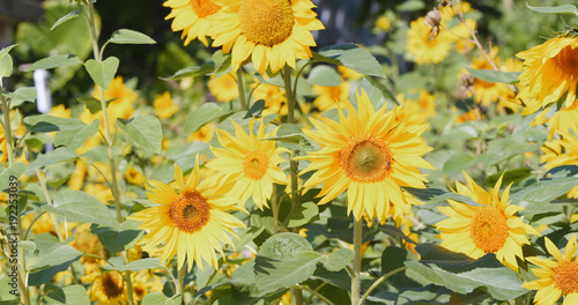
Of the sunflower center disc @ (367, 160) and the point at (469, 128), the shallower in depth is the sunflower center disc @ (367, 160).
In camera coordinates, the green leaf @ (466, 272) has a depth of 35.9 inches.
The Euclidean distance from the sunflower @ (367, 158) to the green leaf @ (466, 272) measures 6.2 inches.
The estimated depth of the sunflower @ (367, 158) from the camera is 34.5 inches.
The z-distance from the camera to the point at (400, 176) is 34.6 inches.
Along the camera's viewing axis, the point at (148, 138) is 42.9 inches out.
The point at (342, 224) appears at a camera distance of 43.4 inches.
